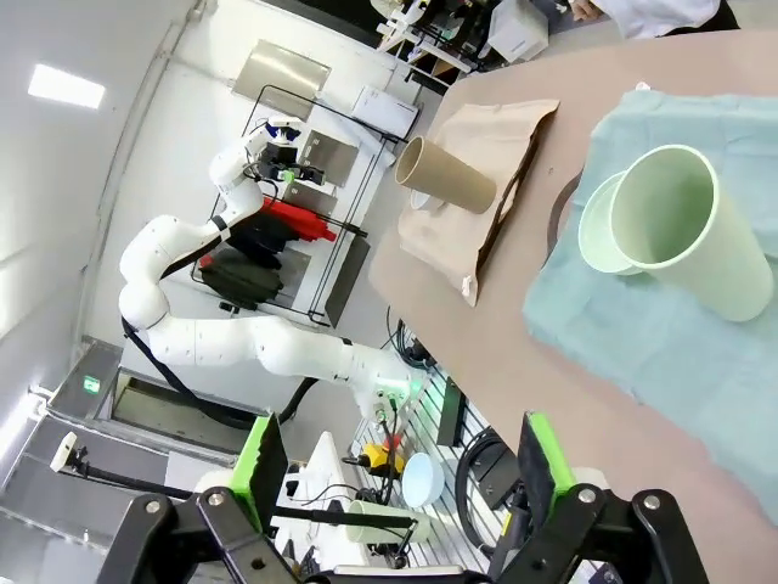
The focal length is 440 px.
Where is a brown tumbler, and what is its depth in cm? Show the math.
Position in the image: (443, 178)
Opposite edges: (402, 155), (491, 200)
Size in pixels = sqrt((491 - 402)^2 + (200 - 155)^2) = 100 px
Physical size ≈ 17.1 cm
Depth = focal length * physical size / size in pixels = 440 * 17.1 / 100 = 75.2 cm
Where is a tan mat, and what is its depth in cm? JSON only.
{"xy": [481, 136], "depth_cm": 79.9}
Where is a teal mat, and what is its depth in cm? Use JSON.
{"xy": [657, 341], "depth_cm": 37.1}
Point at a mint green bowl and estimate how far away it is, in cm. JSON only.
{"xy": [597, 231], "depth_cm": 43.4}
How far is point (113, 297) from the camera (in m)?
3.948
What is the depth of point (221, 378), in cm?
434.9
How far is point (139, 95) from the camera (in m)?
3.217
